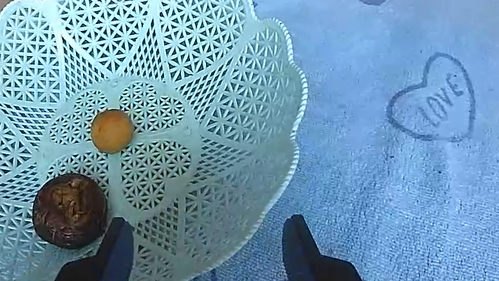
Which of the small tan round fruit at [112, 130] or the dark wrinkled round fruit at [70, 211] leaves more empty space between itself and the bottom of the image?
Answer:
the small tan round fruit
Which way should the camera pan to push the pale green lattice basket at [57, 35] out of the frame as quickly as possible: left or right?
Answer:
right
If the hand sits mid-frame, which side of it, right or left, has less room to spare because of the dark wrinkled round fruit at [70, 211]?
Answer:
left
